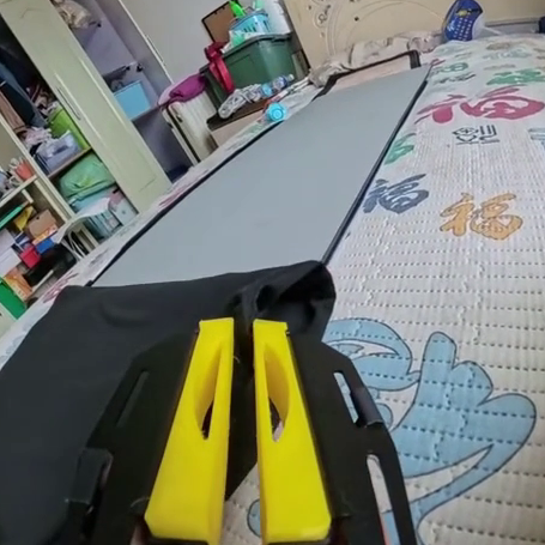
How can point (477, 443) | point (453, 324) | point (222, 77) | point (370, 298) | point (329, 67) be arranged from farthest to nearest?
point (222, 77) > point (329, 67) > point (370, 298) > point (453, 324) > point (477, 443)

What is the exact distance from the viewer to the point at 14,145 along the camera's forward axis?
6.059 ft

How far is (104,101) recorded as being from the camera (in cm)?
228.4

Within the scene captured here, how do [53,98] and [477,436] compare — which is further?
[53,98]

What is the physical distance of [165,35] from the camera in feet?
7.188

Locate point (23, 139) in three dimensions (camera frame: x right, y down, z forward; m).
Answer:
(-1.736, -1.035, 1.951)

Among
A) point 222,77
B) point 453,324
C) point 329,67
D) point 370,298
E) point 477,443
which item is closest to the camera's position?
point 477,443

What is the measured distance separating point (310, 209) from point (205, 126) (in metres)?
2.143

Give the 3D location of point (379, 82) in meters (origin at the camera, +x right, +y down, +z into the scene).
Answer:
(0.337, -0.602, 0.967)

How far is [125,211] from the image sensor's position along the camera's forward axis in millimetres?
2563

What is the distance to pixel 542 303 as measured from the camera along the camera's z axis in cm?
16.2

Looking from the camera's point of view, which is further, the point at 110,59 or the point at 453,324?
the point at 110,59

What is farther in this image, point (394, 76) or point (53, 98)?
point (53, 98)

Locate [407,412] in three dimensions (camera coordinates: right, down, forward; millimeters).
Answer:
(70, 68, 154)

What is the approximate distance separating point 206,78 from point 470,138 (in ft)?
6.975

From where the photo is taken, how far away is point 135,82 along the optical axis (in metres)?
2.532

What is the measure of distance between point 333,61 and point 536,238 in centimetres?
160.2

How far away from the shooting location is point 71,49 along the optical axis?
2035 millimetres

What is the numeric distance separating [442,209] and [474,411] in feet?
0.621

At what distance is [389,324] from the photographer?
0.675 feet

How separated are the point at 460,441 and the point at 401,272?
5.18 inches

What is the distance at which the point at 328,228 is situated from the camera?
0.328 m

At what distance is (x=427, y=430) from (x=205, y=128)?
7.965ft
